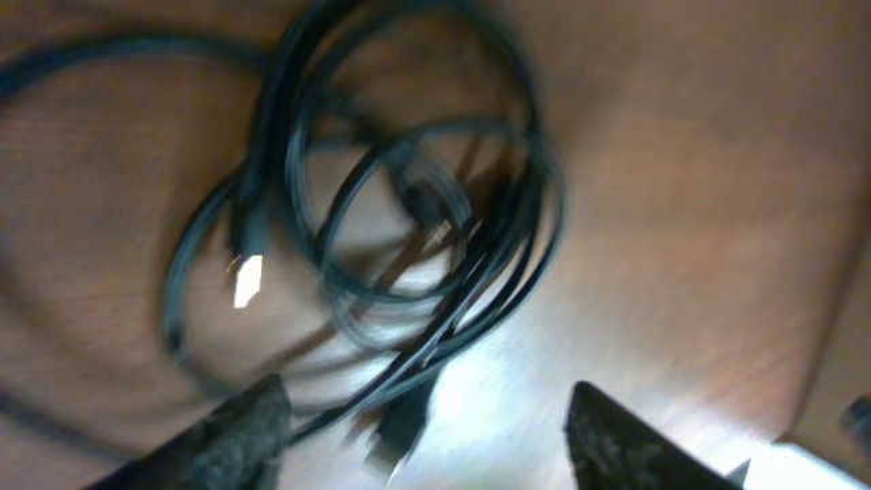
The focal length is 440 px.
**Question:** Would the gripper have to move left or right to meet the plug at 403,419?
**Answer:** Left

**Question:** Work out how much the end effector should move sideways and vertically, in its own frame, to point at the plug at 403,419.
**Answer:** Left: 1.5 centimetres; down: 9.0 centimetres

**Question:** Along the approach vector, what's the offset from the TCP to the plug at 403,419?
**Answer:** 7.7 centimetres

